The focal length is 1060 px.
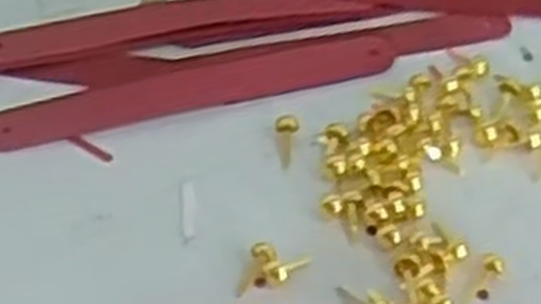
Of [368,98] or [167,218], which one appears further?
[368,98]

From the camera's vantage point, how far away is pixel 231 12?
352 millimetres

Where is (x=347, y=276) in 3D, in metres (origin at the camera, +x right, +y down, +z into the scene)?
(0.021, 0.034, 0.294)

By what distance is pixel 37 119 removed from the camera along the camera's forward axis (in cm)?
32.0

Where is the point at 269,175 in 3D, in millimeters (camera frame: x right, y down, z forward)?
(0, 7, 314)

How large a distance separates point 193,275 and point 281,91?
0.07 m

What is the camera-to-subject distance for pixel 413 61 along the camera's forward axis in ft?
1.15

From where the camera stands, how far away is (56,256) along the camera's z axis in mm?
291

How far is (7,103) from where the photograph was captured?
325mm

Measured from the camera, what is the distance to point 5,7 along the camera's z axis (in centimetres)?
35.0

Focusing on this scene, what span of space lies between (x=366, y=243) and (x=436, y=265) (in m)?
0.02

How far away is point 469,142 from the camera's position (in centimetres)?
32.9

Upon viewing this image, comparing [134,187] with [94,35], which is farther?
[94,35]

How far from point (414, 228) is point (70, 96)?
11.4 cm

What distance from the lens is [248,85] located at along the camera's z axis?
1.102ft

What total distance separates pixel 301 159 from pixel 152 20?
0.07m

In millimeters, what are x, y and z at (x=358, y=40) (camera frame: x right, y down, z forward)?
(29, -36, 352)

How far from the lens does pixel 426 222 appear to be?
1.006 ft

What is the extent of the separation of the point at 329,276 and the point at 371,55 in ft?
0.29
